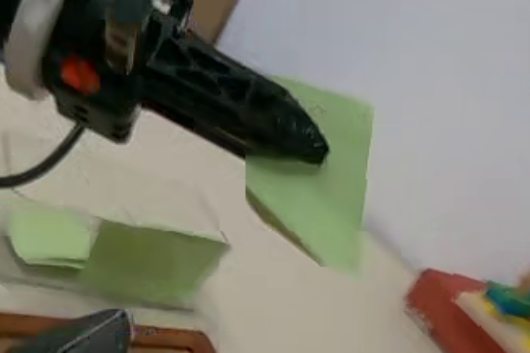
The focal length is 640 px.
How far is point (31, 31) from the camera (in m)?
0.213
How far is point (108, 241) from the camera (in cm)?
38.5
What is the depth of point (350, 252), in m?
0.239
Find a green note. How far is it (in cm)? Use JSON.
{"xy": [314, 204], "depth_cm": 24.1}
